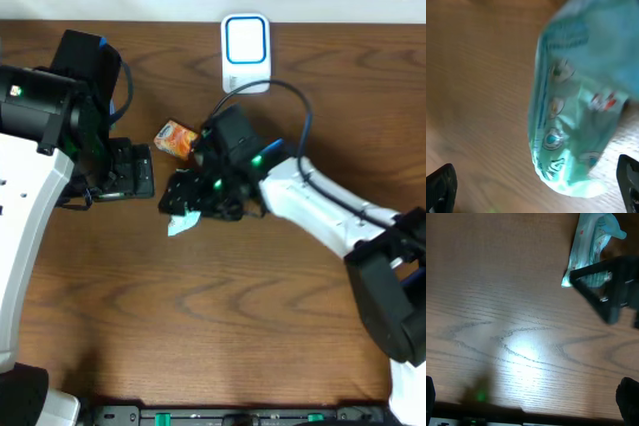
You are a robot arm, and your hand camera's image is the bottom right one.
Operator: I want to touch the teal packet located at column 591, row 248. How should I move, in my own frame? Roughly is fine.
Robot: right: 90 mm; up: 45 mm; forward: 204 mm
